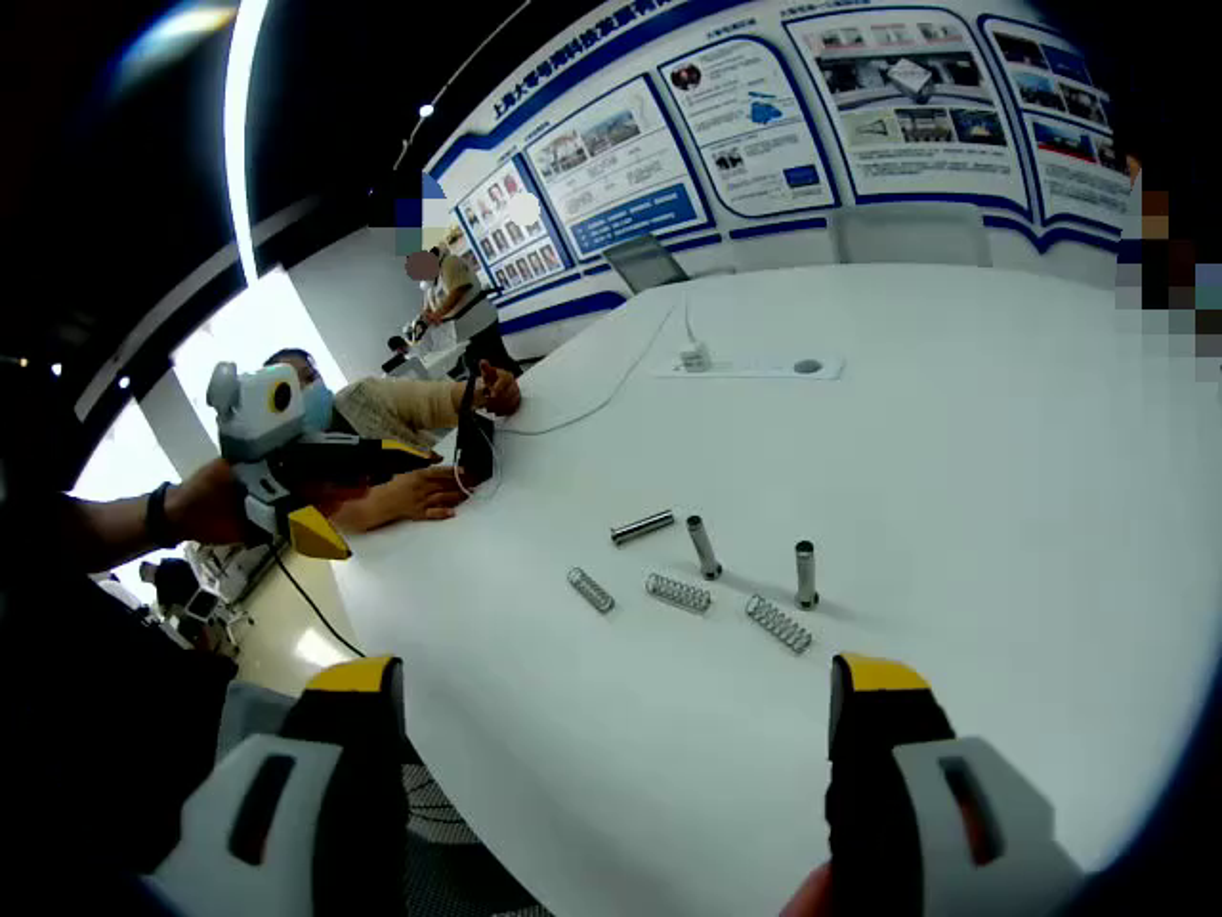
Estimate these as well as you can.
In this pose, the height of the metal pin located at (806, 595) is 5.5 cm.
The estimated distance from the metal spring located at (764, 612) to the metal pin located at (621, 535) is 15.1 cm.
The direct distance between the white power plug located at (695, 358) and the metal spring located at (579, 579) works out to 36.5 cm.
